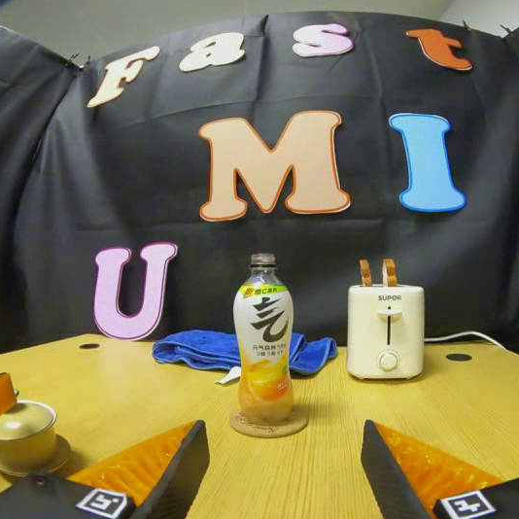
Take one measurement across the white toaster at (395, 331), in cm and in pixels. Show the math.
Actual span ≈ 11.1 cm
Opposite edges: (347, 331), (423, 331)
Span in the image = 423 - 347 = 76 px
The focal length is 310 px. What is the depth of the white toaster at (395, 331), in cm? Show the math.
Distance from the camera = focal length · actual span / span in the image = 310 · 11.1 / 76 = 45.3 cm
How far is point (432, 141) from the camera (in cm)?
56.4
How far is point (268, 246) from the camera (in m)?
0.657
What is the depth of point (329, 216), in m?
0.624
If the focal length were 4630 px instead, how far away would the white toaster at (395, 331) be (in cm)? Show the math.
Distance from the camera = focal length · actual span / span in the image = 4630 · 11.1 / 76 = 676.2 cm
